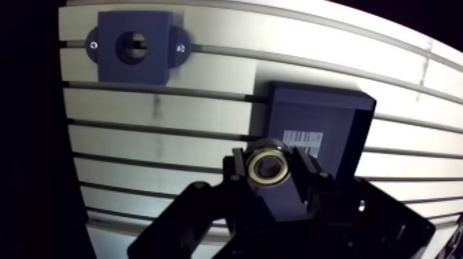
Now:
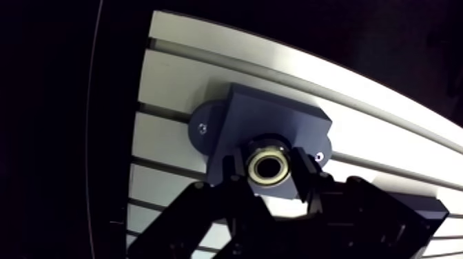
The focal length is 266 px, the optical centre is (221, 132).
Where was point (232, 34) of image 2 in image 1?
out of view
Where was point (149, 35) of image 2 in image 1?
out of view
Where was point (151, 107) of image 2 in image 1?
[69, 44]
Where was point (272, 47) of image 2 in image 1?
out of view
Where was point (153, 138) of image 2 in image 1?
[72, 64]
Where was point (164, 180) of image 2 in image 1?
[85, 96]
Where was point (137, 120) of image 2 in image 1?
[62, 54]
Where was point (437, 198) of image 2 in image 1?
[364, 92]
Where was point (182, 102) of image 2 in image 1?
[83, 34]
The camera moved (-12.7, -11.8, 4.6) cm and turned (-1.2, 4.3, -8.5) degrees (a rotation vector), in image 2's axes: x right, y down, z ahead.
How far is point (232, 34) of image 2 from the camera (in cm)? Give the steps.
In image 1: out of view, so can't triangulate
Depth: about 17.4 cm
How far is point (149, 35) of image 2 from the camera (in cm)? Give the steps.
In image 1: out of view, so can't triangulate
Depth: about 17.2 cm
